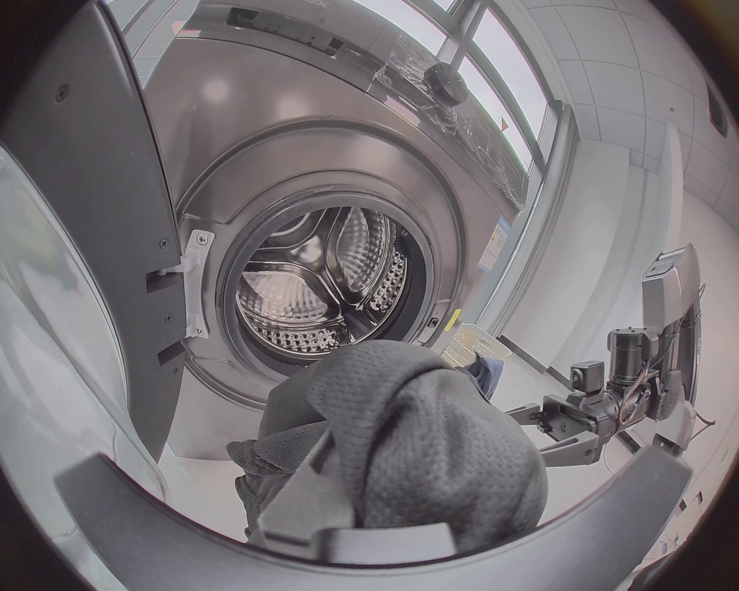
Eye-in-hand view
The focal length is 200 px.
For this image, determine the depth of pixel <308, 155>. Use a full sentence.
The estimated depth of pixel <308, 155> from the camera is 16.8 cm.

For this image, determine the depth of pixel <206, 202>. Use a full sentence.
The estimated depth of pixel <206, 202> from the camera is 14.6 cm.

For this image, determine the depth of pixel <195, 206>. Use a full sentence.
The estimated depth of pixel <195, 206> from the camera is 14.2 cm.

For this image, determine the depth of pixel <225, 387>. Use a full sentence.
The estimated depth of pixel <225, 387> from the camera is 24.3 cm.

For this image, determine the depth of pixel <271, 292>. Use a full sentence.
The estimated depth of pixel <271, 292> from the camera is 49.7 cm.

For this image, determine the depth of pixel <490, 148>. Use a full sentence.
The estimated depth of pixel <490, 148> from the camera is 23.2 cm.

Let me know the depth of pixel <219, 216>. Use a full sentence.
The z-distance from the camera to pixel <219, 216> is 15.8 cm.

